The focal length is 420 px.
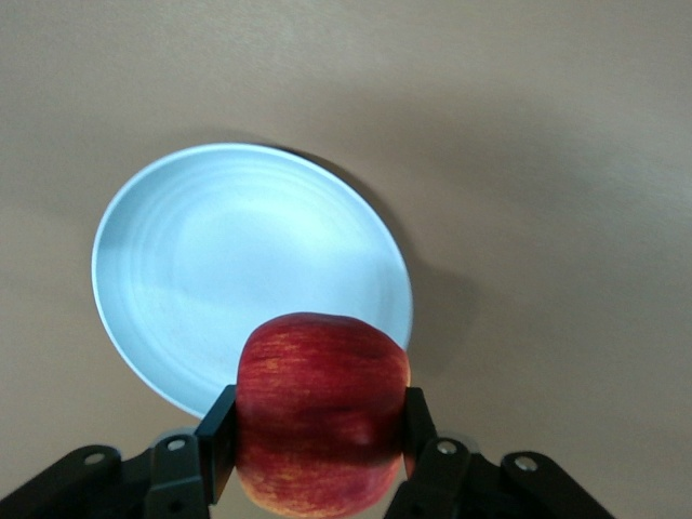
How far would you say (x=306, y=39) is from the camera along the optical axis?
0.221 m

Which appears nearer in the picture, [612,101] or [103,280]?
[612,101]

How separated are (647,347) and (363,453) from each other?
9.47 inches

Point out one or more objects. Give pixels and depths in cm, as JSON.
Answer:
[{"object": "apple", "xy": [321, 411], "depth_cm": 12.9}]

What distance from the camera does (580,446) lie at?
12.28 inches

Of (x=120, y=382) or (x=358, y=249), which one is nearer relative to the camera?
(x=358, y=249)

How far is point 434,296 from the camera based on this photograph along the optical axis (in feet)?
0.897

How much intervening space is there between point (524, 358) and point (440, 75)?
0.191 m

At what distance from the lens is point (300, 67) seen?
22.7 cm

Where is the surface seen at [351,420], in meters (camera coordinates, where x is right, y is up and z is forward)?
(0.001, -0.049, 0.131)

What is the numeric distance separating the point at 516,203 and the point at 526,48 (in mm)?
83

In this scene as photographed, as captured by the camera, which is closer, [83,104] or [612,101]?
[612,101]

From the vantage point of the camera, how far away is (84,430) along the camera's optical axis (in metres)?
0.350

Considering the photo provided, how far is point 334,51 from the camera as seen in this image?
22.2 centimetres

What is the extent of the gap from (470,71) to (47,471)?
0.238 meters

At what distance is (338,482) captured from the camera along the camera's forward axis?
129 mm

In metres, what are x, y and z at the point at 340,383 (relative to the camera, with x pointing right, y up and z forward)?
(-0.003, -0.038, 0.133)

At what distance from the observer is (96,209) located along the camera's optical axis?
27.0cm
